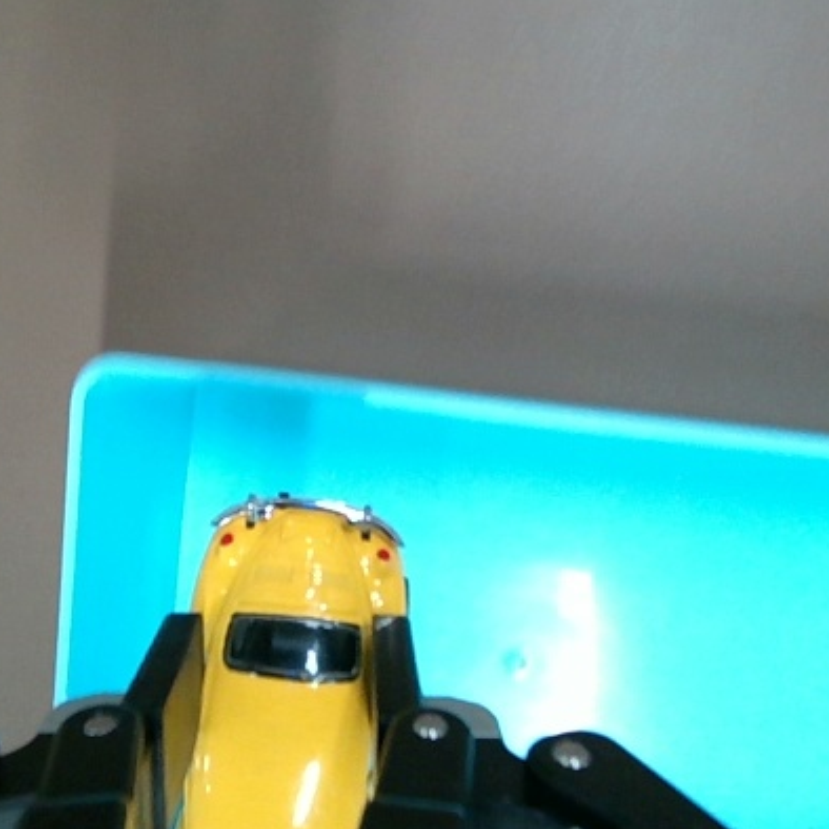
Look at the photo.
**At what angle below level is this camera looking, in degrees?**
Roughly 82 degrees

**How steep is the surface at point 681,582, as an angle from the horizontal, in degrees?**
Roughly 1 degree

